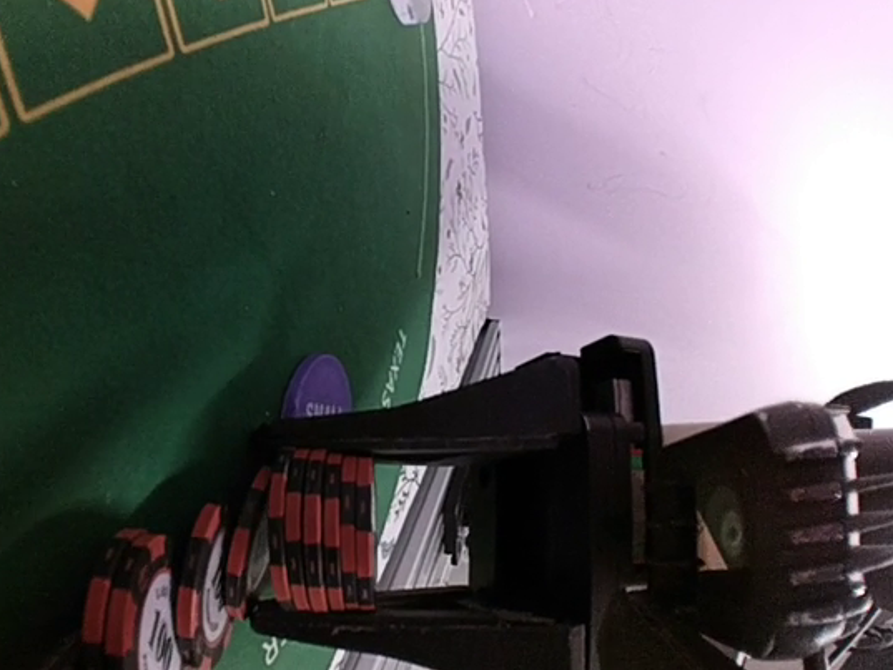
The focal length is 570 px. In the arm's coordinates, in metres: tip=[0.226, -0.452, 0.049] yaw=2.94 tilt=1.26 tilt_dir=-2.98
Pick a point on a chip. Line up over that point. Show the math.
Chip: pixel (202, 620)
Where the gripper would land: (179, 583)
Gap right in the image ≈ -0.007 m, ignoring height (the point only appears right of the landing spot because of the viewpoint)
Gap up in the image ≈ -0.002 m
Image right, in the arm's axes = (cos(yaw), sin(yaw)) = (cos(2.94), sin(2.94)) = (-0.980, 0.200)
Image up, in the arm's axes = (-sin(yaw), cos(yaw)) = (-0.200, -0.980)
Move = gap right * image right + gap up * image up = -0.007 * (-0.980, 0.200) + (-0.002) * (-0.200, -0.980) = (0.007, 0.001) m
Goal = tip + move = (0.226, -0.452) + (0.007, 0.001) = (0.233, -0.451) m
Length of the move = sqrt(0.007^2 + 0.001^2) = 0.007 m
Lined up before moving (within 0.02 m)? 0.007 < 0.02, so yes
